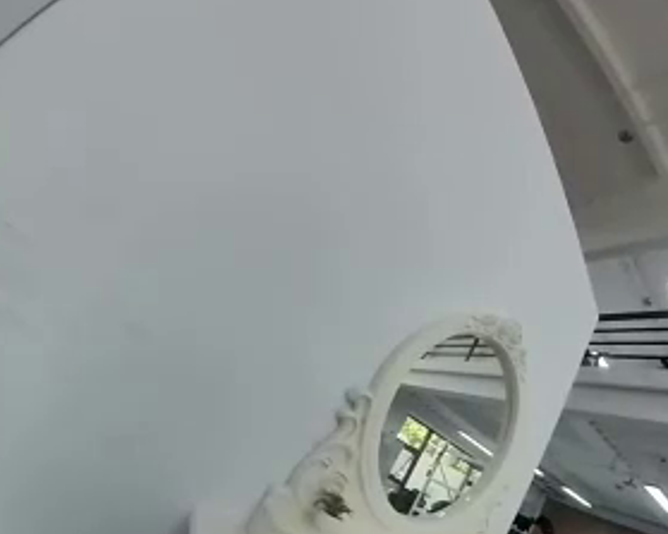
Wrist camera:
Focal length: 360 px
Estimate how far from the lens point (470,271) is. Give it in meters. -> Close to 1.059 m.
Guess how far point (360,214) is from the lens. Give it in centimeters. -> About 96.7 cm from the camera.
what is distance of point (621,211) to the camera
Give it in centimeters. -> The depth is 446.1 cm.
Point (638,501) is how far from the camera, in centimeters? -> Approximately 349.9 cm.
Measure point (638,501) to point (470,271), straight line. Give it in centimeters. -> Somewhere around 614.8 cm.
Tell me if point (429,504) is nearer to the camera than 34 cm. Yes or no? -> no
